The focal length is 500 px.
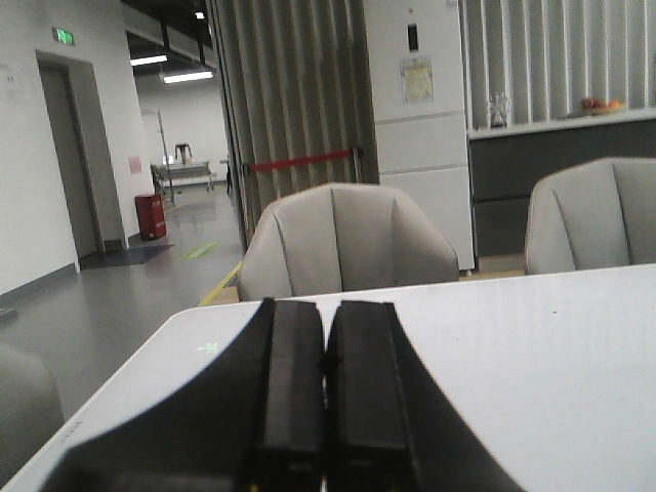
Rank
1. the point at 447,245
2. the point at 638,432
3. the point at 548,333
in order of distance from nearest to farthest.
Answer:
the point at 638,432, the point at 548,333, the point at 447,245

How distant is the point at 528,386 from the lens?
536mm

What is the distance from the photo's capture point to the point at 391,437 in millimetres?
74

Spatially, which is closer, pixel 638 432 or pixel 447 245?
pixel 638 432

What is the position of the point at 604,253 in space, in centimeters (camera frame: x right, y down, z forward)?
(57.5, 6.4, 105.9)

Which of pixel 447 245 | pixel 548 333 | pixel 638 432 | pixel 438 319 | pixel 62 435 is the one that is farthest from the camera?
pixel 447 245

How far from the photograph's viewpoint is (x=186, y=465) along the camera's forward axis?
0.209 feet

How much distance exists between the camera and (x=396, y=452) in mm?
72

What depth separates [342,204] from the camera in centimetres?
122.2

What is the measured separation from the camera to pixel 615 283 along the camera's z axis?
0.810 m

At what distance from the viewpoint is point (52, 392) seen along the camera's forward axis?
742mm

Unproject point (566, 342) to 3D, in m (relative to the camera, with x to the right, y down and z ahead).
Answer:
(0.293, 0.147, 0.624)

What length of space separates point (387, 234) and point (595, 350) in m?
0.618

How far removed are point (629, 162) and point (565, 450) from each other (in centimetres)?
86.9

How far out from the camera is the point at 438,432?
0.076 m

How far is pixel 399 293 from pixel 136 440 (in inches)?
32.77

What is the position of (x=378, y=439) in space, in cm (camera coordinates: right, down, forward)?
(0.7, 3.1, 7.3)

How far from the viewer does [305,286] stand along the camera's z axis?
1.167 m

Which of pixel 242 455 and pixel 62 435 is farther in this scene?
pixel 62 435

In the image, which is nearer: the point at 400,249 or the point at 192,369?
the point at 192,369

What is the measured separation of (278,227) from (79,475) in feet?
3.654

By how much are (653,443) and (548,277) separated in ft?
1.549

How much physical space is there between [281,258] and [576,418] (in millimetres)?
766
